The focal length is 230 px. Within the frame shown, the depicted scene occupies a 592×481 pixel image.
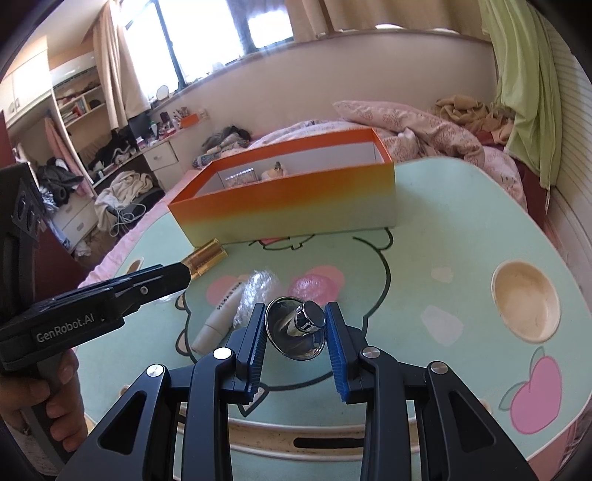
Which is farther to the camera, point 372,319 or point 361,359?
point 372,319

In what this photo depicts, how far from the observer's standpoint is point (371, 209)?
19.7 centimetres

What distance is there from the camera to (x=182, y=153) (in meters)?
1.294

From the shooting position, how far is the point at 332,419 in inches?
4.12

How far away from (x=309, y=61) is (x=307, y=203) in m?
1.244

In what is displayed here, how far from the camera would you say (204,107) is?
4.381 feet

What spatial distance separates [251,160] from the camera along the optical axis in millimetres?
309

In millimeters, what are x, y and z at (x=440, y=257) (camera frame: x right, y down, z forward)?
(122, 6, 166)

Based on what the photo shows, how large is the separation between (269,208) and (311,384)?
0.155m

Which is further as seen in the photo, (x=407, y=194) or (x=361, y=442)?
(x=407, y=194)

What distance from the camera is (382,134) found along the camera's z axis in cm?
43.1

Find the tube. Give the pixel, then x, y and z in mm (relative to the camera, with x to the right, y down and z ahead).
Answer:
(218,320), at (-59, 52, 158)

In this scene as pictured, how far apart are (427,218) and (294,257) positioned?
0.142m

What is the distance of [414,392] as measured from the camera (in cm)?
6.2

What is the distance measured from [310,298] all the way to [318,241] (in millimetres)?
80

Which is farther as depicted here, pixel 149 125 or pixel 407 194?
pixel 149 125

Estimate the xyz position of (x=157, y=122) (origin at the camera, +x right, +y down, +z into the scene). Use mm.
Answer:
(-1233, -1132, 1492)

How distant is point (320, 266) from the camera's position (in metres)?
0.197
